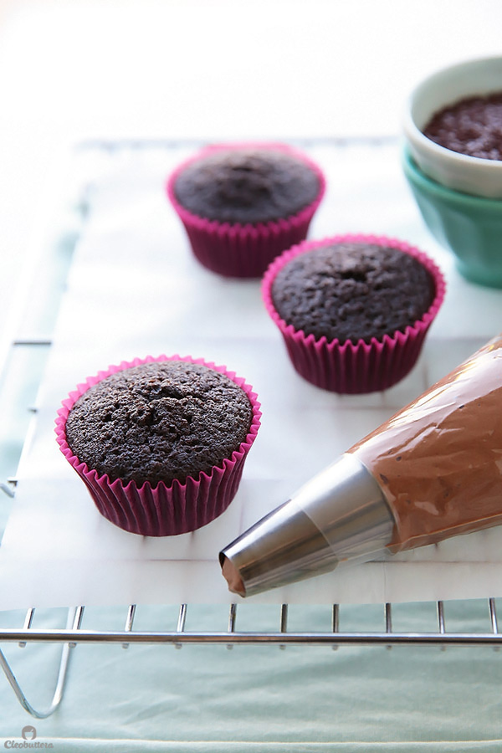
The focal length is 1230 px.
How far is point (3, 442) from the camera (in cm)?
51.0
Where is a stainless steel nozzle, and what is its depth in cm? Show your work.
Position in the image: (311, 530)
Edge pixels: (227, 579), (381, 492)
Size in pixels = √((381 − 227)² + (579 − 492)²) = 177 px
True size ≈ 5.7 cm
Depth = focal length × true size ÷ size in pixels = 1230 × 5.7 ÷ 177 = 39.6 cm
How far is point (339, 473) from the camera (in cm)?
40.2
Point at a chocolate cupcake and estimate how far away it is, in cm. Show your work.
Position in the image: (160, 441)
Edge pixels: (63, 451), (257, 431)
Size in pixels = √((257 − 63)² + (451 − 431)²) = 195 px
True size ≈ 6.6 cm
Depth = focal length × true size ÷ size in pixels = 1230 × 6.6 ÷ 195 = 41.6 cm
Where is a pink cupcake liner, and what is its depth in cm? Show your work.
Position in the image: (162, 497)
Edge pixels: (69, 462), (239, 480)
Size in pixels = √((239 − 69)² + (480 − 462)²) = 171 px
True size ≈ 5.8 cm
Depth = focal length × true size ÷ size in pixels = 1230 × 5.8 ÷ 171 = 41.7 cm
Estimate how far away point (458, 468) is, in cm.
39.8
